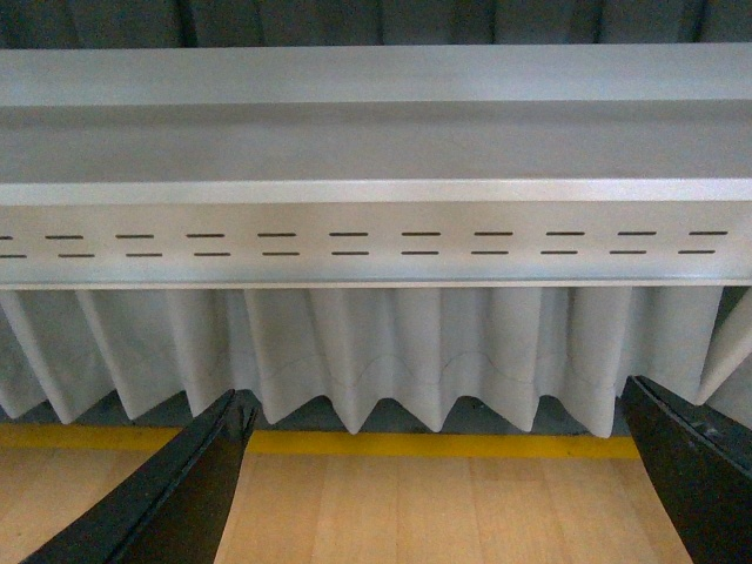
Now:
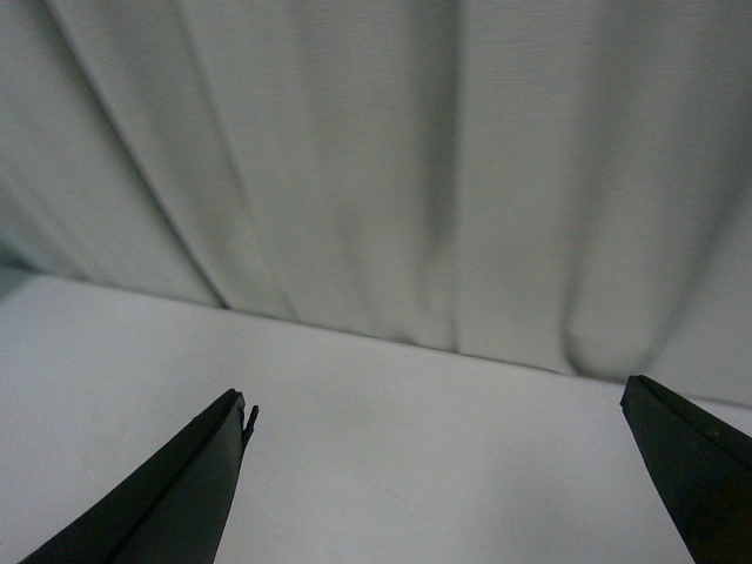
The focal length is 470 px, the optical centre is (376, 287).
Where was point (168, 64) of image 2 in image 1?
[222, 127]
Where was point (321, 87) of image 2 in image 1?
[326, 138]
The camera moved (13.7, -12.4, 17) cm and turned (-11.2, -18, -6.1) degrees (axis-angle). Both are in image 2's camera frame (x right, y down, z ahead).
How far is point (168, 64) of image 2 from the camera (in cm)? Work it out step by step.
Match in image 1: (222, 127)
Lens distortion: small
With the camera's turn undone = (222, 127) rotated by (11.2, 18, 6.1) degrees = (392, 17)
Disparity in x = 392 - 168 = 224 px
Pixels from centre = 392 - 376 = 16 px
Depth = (focal length × move right - pixels from centre × move ahead) / disparity = (470 × 13.7 - 16 × 17) / 224 = (6439 - 272) / 224 = 6167 / 224 = 27.5 cm
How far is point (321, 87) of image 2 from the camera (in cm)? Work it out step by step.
Match in image 1: (326, 138)
Lens distortion: small
With the camera's turn undone = (326, 138) rotated by (11.2, 18, 6.1) degrees = (501, 27)
Disparity in x = 501 - 321 = 180 px
Pixels from centre = 501 - 376 = 125 px
Depth = (focal length × move right - pixels from centre × move ahead) / disparity = (470 × 13.7 - 125 × 17) / 180 = (6439 - 2125) / 180 = 4314 / 180 = 24.0 cm
